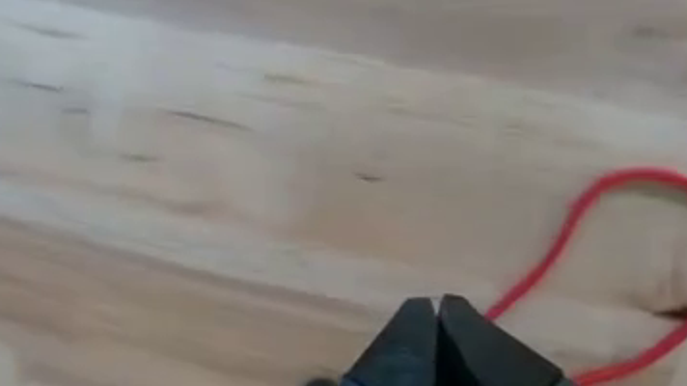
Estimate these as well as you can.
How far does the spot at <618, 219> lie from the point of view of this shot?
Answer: Depth: 136 mm.
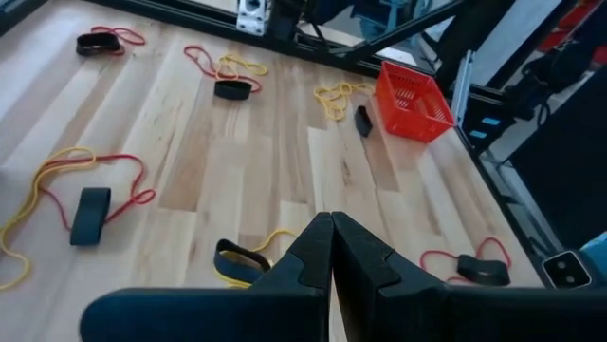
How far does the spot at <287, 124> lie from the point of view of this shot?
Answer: Depth: 452 mm.
